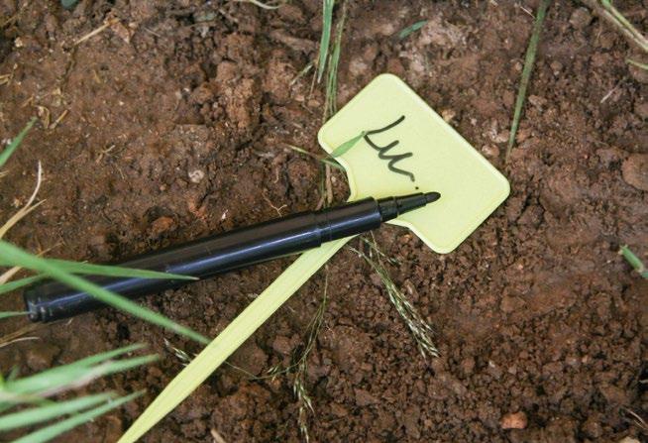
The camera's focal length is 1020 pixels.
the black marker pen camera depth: 0.309 m.
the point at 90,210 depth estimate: 0.327 m.
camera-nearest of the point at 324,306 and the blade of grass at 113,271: The blade of grass at 113,271.
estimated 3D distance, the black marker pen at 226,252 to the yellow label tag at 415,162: 0.070 m.
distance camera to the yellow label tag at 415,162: 0.334 m.
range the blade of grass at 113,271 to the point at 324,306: 0.076 m.
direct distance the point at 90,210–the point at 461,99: 0.126 m.
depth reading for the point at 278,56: 0.337 m.
